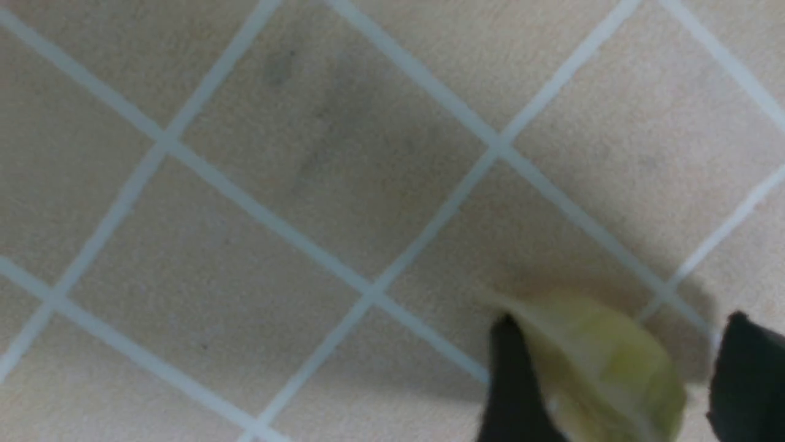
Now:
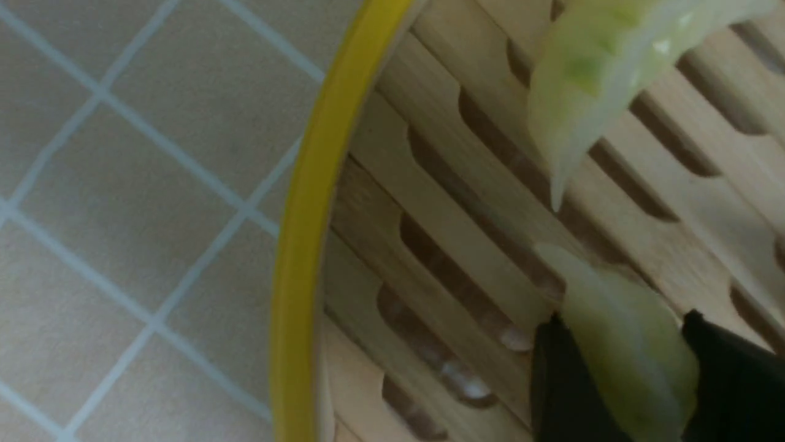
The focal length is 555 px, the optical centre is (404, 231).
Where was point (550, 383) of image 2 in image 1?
on the gripper
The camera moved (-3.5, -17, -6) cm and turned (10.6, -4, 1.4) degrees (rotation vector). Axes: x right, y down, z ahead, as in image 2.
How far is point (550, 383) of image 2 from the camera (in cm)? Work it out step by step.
Match in image 1: it moves with the camera, so can't triangulate
Depth ≈ 8.9 cm
